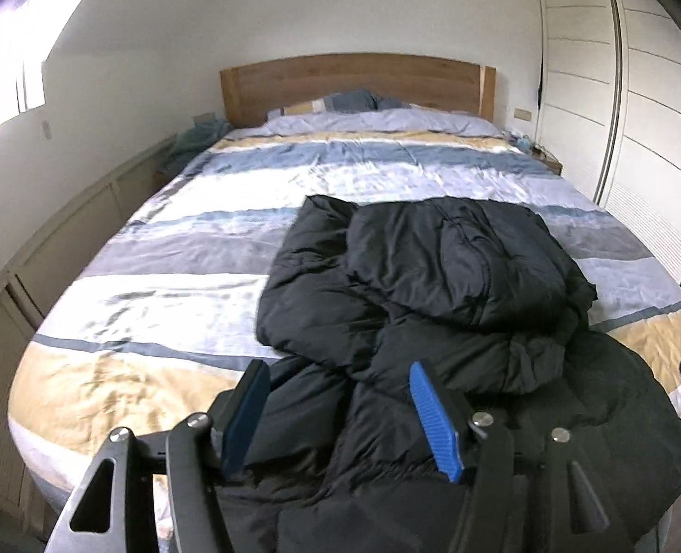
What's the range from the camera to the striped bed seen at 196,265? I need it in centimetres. 49.0 centimetres
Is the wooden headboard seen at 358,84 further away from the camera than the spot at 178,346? yep
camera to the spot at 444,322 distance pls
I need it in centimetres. 24.3 centimetres
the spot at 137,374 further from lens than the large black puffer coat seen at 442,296 yep
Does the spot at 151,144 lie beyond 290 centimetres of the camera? nope
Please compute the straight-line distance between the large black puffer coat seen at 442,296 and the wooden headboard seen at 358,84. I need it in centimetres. 176.8 centimetres
